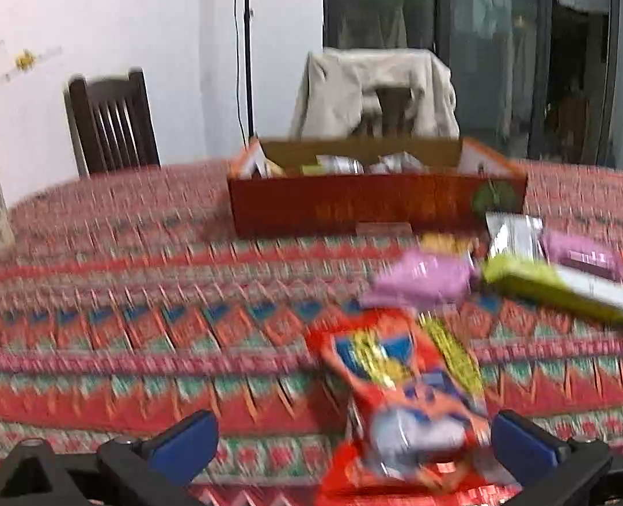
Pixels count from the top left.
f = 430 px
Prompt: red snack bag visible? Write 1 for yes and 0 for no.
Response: 1

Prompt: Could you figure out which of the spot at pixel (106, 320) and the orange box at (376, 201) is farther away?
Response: The orange box at (376, 201)

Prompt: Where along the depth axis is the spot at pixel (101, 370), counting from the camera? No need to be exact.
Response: Roughly 27 cm

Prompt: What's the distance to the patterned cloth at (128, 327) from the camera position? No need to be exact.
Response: Roughly 32 cm

